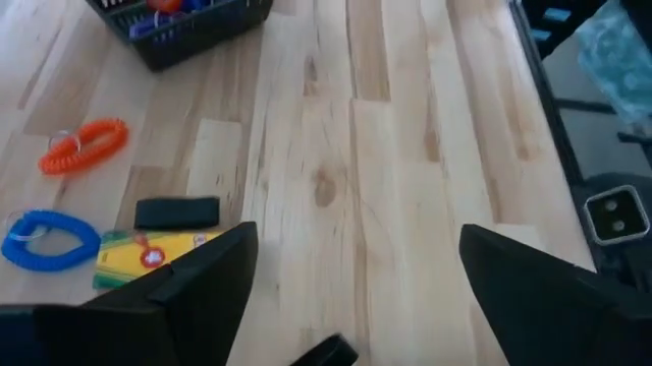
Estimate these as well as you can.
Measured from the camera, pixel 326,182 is 11.1 in away.
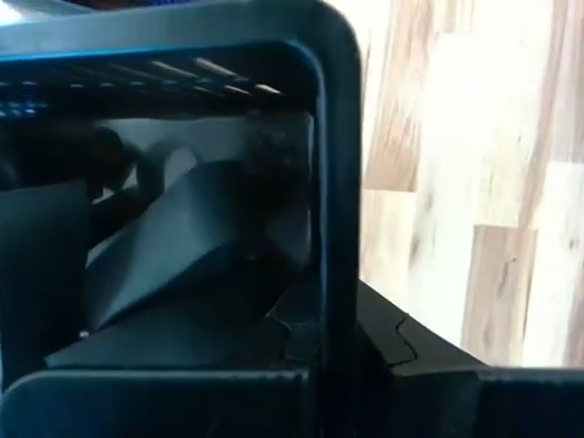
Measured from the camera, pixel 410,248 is 11.7 in away.
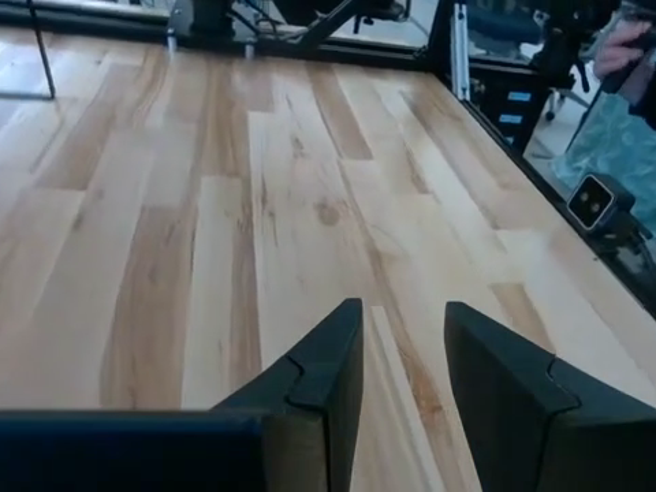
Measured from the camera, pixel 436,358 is 10.6 in away.
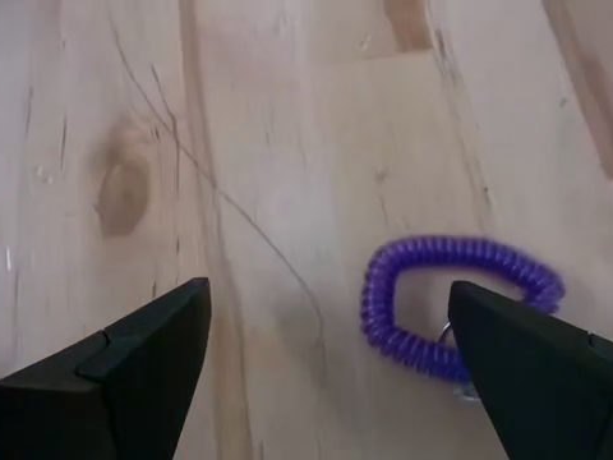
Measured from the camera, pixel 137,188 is 5.2 in away.
